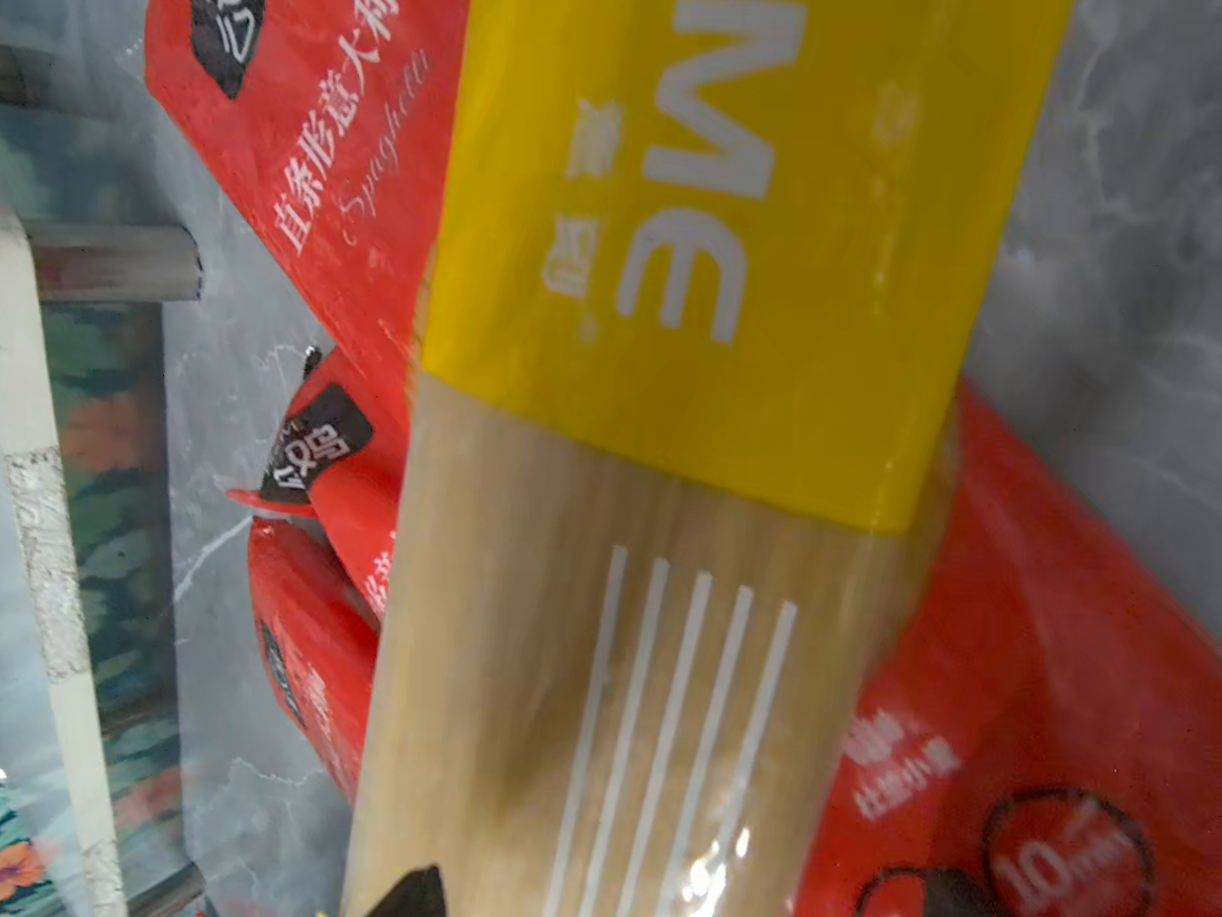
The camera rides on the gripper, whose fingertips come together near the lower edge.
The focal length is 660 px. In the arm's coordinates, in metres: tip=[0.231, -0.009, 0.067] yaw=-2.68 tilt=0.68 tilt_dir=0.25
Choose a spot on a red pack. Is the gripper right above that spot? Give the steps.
Red pack: at (302, 50)
Where the gripper would land: (671, 901)
Offset right in the image ≈ -0.111 m
Offset up in the image ≈ 0.119 m
Image right, in the arm's axes = (cos(yaw), sin(yaw)) = (cos(-2.68), sin(-2.68)) = (-0.895, -0.445)
Image up, in the arm's axes = (-sin(yaw), cos(yaw)) = (0.445, -0.895)
Move = offset right × image right + offset up × image up = -0.111 × (-0.895, -0.445) + 0.119 × (0.445, -0.895) = (0.152, -0.057) m
Target = tip + move = (0.231, -0.009) + (0.152, -0.057) = (0.383, -0.066) m
Distance to move = √(0.152² + (-0.057)²) = 0.162 m
Lined up (within 0.02 m)? 0.162 ≥ 0.02, so no
